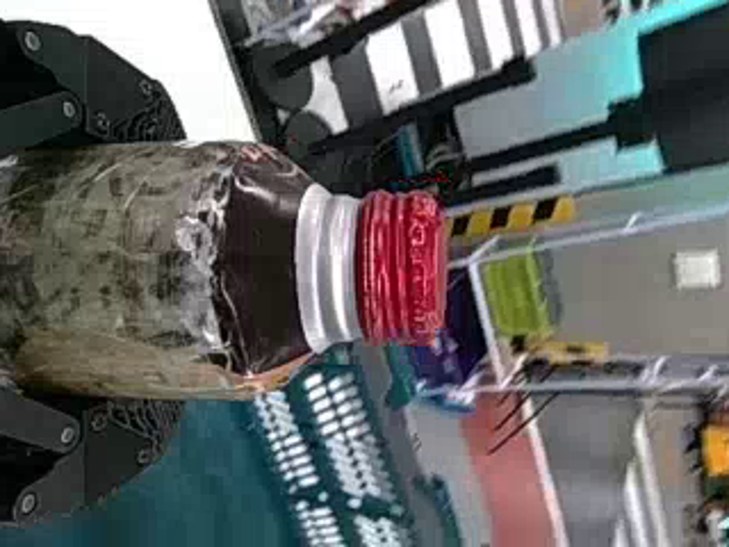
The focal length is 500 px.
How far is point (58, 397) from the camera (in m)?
0.14
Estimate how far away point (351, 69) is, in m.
2.24
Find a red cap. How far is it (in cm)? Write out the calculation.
Pixel: (402, 256)
Edges: (400, 197), (400, 343)
Size in the image = 343 − 197 = 146 px
Actual size ≈ 3.9 cm
Depth = focal length × actual size ÷ size in the image = 500 × 3.9 ÷ 146 = 13.4 cm
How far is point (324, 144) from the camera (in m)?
1.84
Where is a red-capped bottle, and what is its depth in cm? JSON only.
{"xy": [171, 267], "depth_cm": 11.4}
